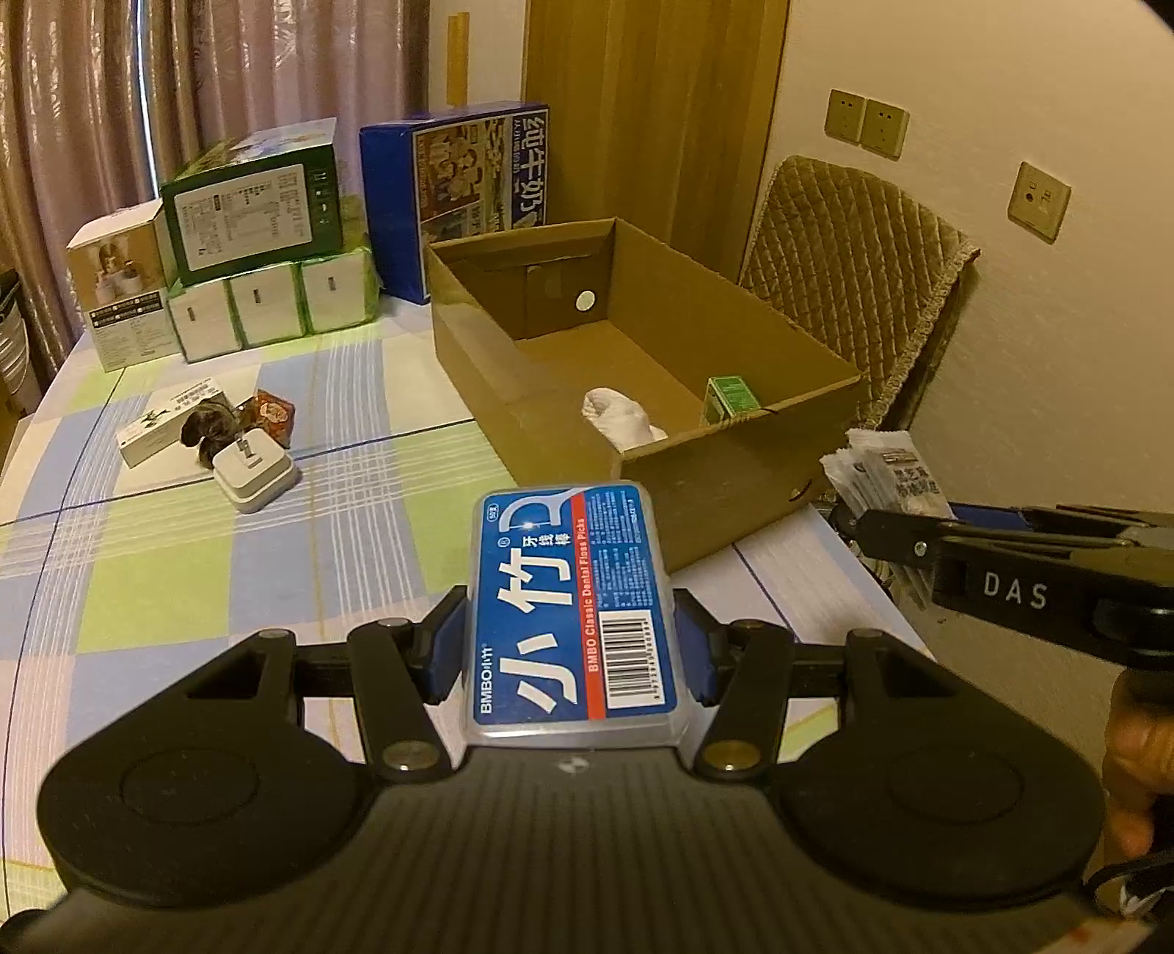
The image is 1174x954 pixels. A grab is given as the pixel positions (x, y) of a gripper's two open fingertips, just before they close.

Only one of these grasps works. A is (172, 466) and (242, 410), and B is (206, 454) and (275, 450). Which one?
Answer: A

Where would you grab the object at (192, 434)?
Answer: [[205, 473], [273, 432]]

